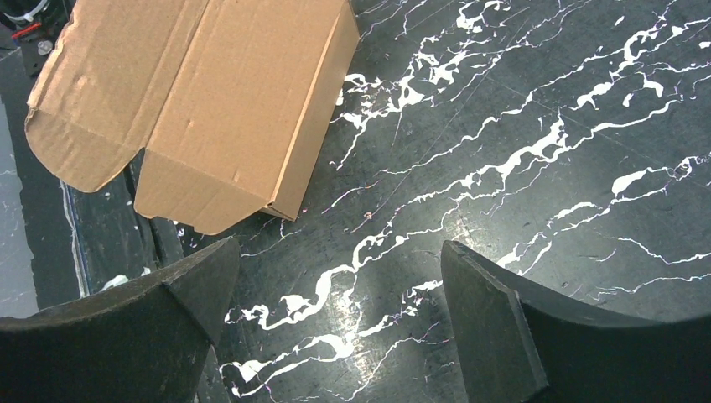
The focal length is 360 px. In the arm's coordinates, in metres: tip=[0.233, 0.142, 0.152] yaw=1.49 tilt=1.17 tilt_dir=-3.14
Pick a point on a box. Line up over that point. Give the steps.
Box: pixel (196, 80)
Where the gripper would land: (382, 278)
Offset right in the image ≈ -0.087 m
Offset up in the image ≈ 0.102 m
Image right, in the arm's axes = (cos(yaw), sin(yaw)) = (cos(1.49), sin(1.49)) = (0.081, 0.997)
Image up, in the arm's axes = (-sin(yaw), cos(yaw)) = (-0.997, 0.081)
Move = offset right * image right + offset up * image up = -0.087 * (0.081, 0.997) + 0.102 * (-0.997, 0.081) = (-0.109, -0.078) m
New position = tip + move = (0.233, 0.142) + (-0.109, -0.078) = (0.124, 0.064) m
Length of the move = sqrt((-0.109)^2 + (-0.078)^2) = 0.134 m
Lined up before the move (within 0.02 m)? 0.134 >= 0.02, so no
